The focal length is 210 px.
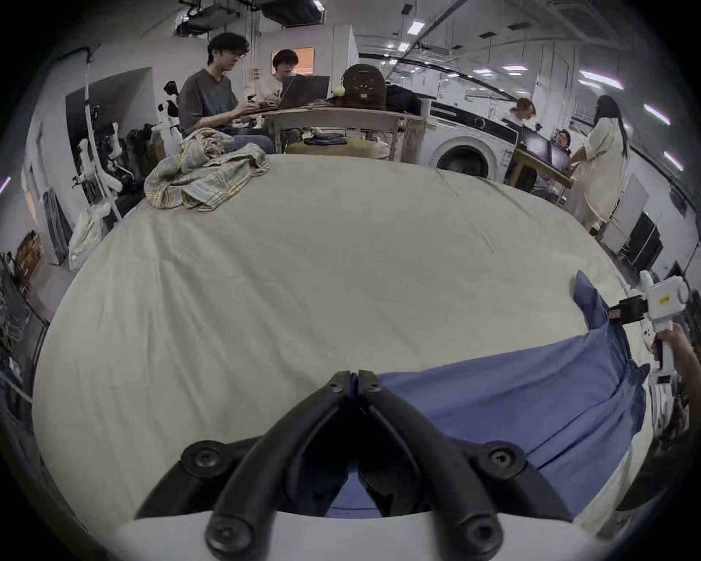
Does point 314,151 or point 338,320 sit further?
point 314,151

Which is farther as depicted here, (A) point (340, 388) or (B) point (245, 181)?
(B) point (245, 181)

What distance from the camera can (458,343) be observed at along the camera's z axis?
0.646 feet

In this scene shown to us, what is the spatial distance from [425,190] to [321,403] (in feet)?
1.73

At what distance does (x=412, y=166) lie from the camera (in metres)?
0.63

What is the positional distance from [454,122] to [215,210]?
3.774 ft

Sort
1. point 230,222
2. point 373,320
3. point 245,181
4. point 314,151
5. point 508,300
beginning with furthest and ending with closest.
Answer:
point 314,151 > point 245,181 > point 230,222 > point 508,300 > point 373,320

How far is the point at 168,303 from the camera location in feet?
0.65

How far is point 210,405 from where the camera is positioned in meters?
0.14

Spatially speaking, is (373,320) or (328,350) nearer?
(328,350)

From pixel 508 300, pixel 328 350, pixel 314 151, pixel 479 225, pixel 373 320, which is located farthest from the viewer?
pixel 314 151

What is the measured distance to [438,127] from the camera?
2.712ft

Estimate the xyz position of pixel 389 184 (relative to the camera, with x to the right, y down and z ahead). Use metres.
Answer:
(0.095, -0.239, 0.473)

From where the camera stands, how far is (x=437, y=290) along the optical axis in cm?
24.5

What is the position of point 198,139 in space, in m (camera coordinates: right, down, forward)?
(-0.418, -0.388, 0.379)

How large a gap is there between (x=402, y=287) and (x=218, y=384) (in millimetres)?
224

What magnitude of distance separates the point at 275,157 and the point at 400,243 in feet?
1.95

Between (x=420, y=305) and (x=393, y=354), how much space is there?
69 millimetres

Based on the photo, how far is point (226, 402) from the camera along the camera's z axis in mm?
141

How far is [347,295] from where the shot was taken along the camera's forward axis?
23.1 centimetres

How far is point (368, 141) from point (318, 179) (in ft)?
4.42

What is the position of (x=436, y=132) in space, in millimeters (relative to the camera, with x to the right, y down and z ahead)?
(447, -779, 846)

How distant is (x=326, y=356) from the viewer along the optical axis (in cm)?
18.2
